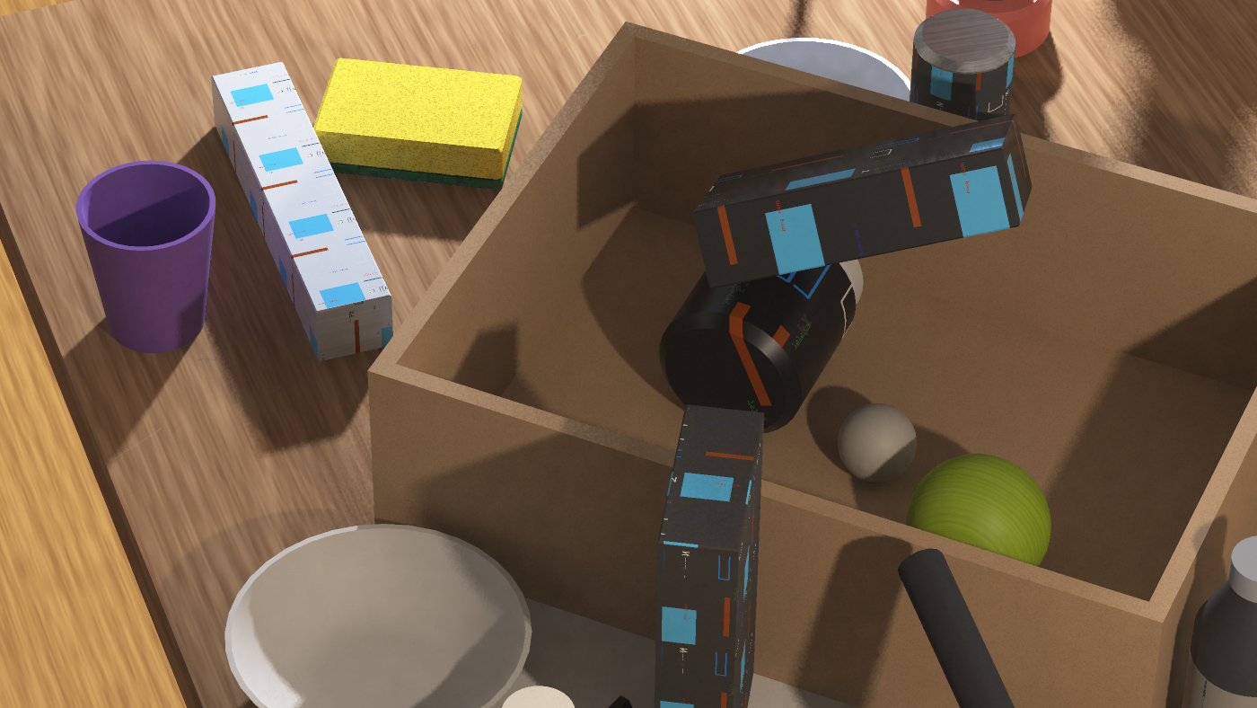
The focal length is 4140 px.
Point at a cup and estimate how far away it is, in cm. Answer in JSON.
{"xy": [150, 251], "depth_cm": 210.3}
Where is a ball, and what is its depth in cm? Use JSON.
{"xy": [877, 442], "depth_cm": 206.5}
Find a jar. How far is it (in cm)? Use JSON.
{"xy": [760, 340], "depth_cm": 206.5}
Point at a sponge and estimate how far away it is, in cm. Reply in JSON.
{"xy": [419, 122], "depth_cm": 226.3}
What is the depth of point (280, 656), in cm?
198.8
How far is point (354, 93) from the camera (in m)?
2.28
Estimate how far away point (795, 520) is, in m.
1.92
